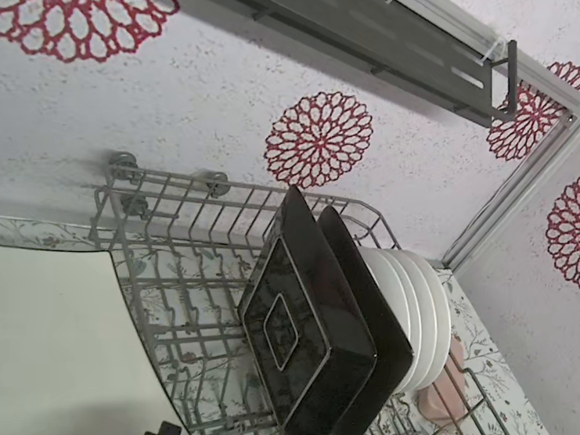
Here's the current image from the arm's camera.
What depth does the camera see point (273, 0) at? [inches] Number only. 19.0
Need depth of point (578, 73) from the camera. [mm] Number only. 855
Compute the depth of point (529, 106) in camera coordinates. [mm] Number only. 885
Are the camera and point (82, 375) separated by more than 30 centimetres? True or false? true
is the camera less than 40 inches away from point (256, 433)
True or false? true
